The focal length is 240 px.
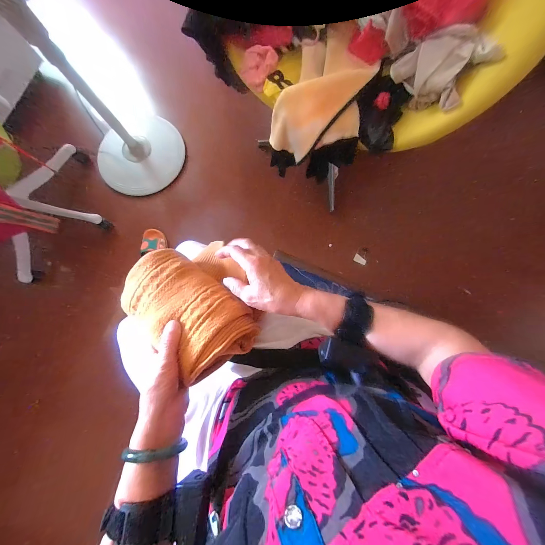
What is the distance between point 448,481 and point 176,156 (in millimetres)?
1217

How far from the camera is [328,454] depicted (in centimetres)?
19.0

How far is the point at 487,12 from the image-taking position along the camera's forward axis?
0.475m

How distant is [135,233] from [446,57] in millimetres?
1162

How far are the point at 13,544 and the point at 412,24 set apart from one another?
7.654 feet

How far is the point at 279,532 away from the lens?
0.162 m

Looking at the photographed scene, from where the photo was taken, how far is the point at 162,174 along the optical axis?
1.020m

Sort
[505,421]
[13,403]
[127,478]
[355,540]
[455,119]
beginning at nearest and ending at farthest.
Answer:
[355,540], [505,421], [127,478], [455,119], [13,403]

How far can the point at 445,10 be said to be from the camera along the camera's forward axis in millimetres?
449

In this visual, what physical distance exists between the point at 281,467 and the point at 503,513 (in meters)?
0.148

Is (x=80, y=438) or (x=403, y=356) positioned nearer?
(x=403, y=356)

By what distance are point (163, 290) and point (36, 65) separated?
1.567 meters

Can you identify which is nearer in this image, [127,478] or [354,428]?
[354,428]

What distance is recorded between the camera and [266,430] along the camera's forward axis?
273 mm

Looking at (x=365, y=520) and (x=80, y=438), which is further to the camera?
(x=80, y=438)

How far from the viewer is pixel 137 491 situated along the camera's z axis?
24.5 centimetres

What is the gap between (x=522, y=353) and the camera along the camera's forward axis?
38.8 centimetres

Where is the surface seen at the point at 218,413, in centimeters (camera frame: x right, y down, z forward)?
(-8.8, 23.1, 38.8)

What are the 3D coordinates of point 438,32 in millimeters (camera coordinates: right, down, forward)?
(328, -475, 469)

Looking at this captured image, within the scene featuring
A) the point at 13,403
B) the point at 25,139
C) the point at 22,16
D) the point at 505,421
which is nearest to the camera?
the point at 505,421

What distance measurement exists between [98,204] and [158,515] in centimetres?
122.6

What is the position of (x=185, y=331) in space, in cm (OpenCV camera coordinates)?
(-11.4, 7.7, 31.1)

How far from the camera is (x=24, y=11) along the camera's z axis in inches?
21.42
